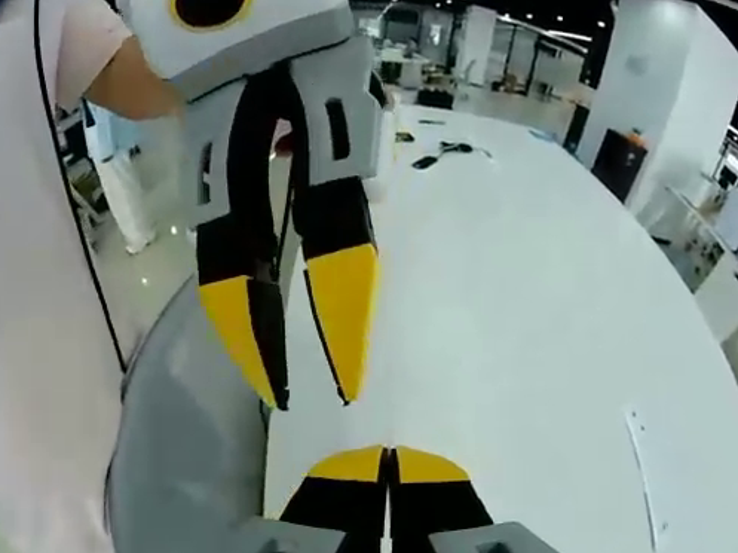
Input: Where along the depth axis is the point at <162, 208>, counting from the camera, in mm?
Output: 2386 mm.
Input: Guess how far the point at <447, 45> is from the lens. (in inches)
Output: 192.4 in.
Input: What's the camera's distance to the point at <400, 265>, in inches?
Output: 23.4 in.
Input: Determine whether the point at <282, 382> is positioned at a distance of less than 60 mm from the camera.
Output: No.
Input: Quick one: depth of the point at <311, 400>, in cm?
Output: 39.6 cm.
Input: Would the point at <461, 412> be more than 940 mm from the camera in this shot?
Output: No.
